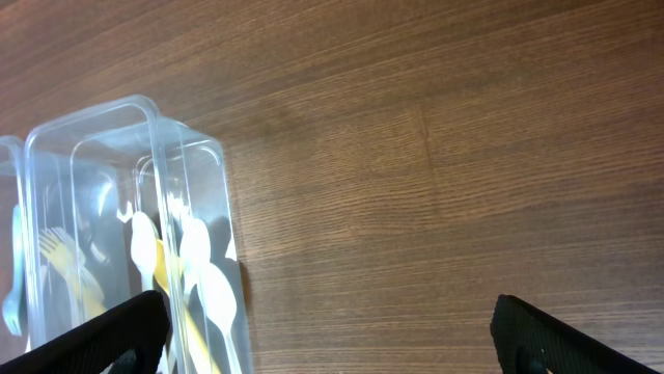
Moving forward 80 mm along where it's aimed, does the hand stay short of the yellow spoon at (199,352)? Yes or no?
Yes.
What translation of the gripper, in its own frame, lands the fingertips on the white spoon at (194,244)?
Left 134 mm, down 119 mm and forward 205 mm.
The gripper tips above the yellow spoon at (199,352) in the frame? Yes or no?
Yes.
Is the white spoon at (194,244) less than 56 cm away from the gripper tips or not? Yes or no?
Yes.
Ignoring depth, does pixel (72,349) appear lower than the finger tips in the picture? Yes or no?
Yes.
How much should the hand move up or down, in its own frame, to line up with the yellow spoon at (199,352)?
Down 202 mm.
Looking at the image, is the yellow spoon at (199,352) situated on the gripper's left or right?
left
